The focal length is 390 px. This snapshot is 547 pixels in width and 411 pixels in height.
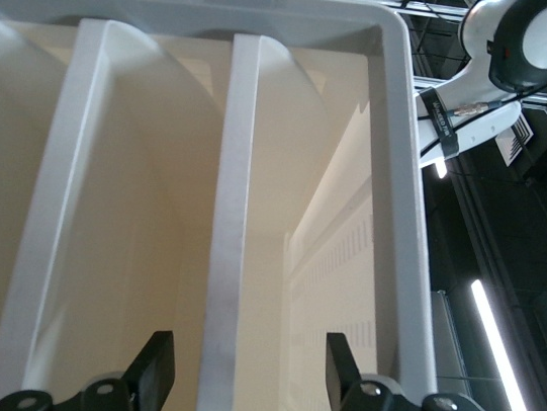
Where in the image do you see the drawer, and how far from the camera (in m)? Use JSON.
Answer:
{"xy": [231, 211], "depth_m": 0.148}

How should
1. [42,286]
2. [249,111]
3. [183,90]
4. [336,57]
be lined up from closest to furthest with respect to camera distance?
[42,286] → [249,111] → [336,57] → [183,90]

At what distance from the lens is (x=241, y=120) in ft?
0.54

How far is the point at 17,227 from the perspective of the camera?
8.22 inches

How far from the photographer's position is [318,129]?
0.24 m

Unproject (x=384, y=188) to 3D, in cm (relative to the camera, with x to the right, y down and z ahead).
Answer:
(4.4, -0.7, 15.6)

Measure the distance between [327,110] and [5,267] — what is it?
189 millimetres

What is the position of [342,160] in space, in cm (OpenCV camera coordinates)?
(4.3, -2.8, 24.7)

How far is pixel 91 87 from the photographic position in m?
0.16

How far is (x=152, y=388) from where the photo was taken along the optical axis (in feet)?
0.41

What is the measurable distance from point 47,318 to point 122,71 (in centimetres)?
11.7

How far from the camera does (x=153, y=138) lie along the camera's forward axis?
0.25 m

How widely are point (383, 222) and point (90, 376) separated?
148 mm

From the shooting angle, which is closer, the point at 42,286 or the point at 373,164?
the point at 42,286

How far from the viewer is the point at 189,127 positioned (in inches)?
9.66

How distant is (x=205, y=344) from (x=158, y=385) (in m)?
0.02

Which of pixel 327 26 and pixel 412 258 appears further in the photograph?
pixel 327 26

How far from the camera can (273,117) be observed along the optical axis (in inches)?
9.08
